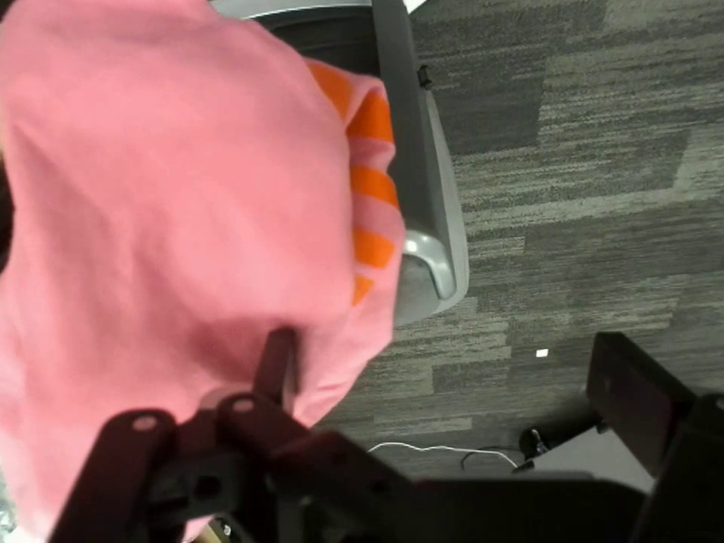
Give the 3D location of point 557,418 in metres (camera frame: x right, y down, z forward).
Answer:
(0.742, 0.558, 2.134)

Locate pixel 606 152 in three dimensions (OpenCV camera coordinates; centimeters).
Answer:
(59.6, -29.0, 137.9)

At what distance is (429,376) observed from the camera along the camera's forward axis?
193.5 centimetres

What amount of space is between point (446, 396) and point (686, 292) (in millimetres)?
834

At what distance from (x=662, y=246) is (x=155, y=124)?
1707 mm

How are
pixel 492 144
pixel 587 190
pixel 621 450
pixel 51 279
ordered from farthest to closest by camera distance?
pixel 621 450
pixel 587 190
pixel 492 144
pixel 51 279

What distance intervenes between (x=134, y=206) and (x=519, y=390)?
2.01 meters

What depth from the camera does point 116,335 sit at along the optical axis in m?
0.15

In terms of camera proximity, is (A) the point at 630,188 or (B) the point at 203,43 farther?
(A) the point at 630,188

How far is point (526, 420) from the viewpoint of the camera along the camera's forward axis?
2135mm

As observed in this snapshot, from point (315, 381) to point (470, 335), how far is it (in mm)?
1689

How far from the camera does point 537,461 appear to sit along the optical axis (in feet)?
6.78

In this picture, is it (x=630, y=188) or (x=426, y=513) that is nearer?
(x=426, y=513)

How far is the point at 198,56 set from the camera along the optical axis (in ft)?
0.49

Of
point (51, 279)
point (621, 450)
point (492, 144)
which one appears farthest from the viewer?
point (621, 450)

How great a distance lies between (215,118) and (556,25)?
1206 millimetres

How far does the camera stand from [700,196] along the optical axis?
1.49m

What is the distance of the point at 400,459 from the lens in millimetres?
2297

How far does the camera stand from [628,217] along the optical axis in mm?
1519

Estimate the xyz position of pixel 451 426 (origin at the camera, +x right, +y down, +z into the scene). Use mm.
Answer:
(342, 597, 2141)

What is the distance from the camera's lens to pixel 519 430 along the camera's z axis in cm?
218.1

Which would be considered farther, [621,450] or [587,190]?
[621,450]

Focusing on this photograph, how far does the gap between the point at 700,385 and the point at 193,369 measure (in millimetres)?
2300
